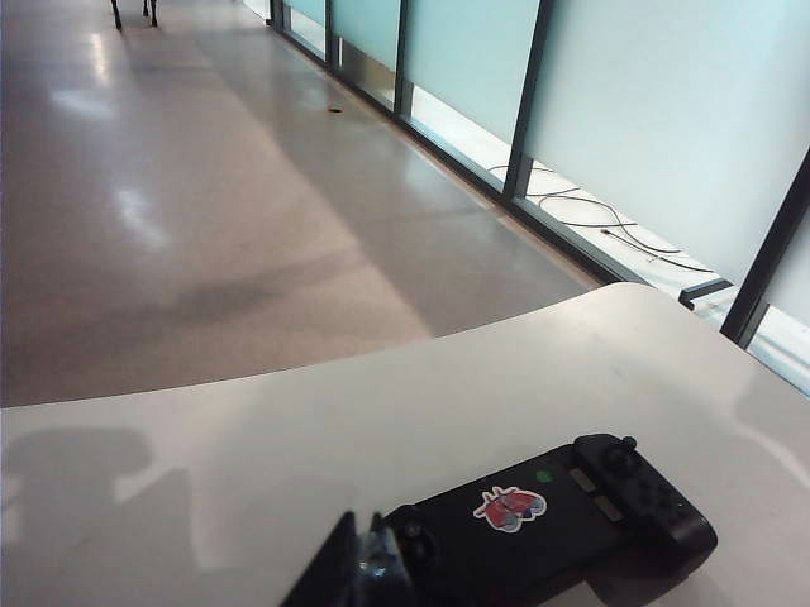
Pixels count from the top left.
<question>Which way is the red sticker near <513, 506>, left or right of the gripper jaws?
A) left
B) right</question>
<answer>B</answer>
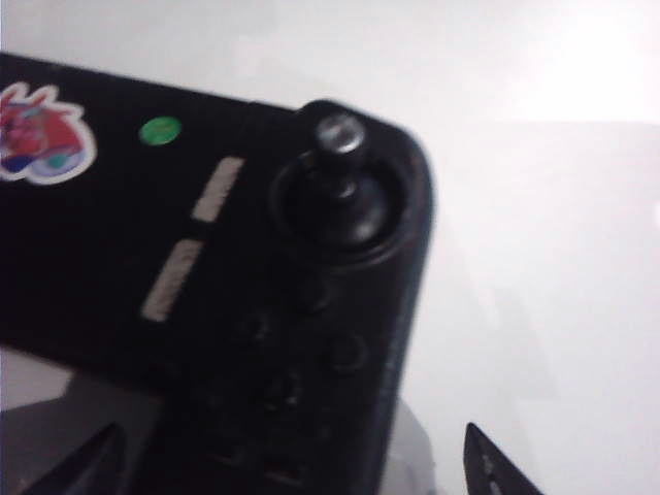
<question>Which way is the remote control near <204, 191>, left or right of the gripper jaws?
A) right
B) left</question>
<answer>B</answer>
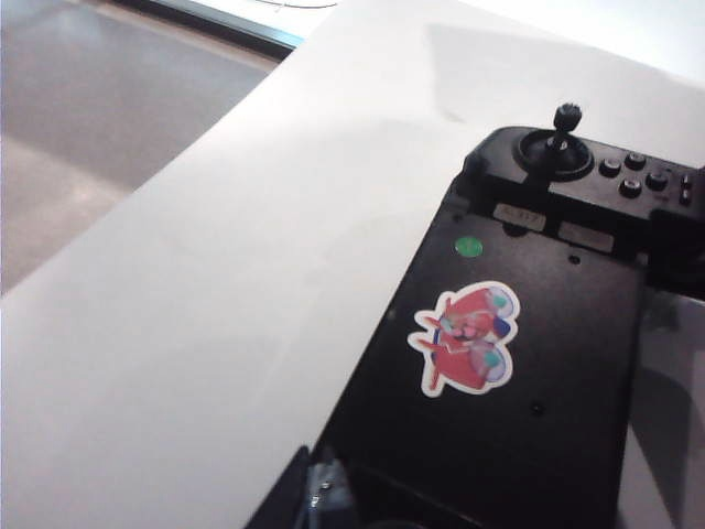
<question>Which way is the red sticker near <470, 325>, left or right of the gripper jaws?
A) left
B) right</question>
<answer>B</answer>
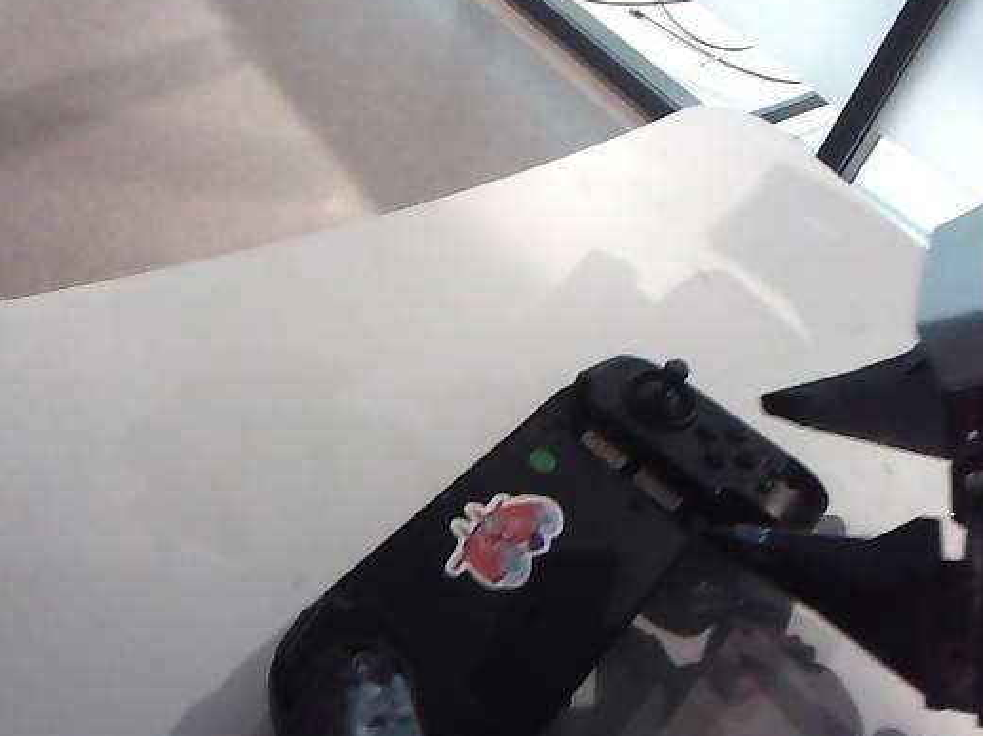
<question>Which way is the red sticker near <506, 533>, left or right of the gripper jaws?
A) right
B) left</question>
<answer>A</answer>
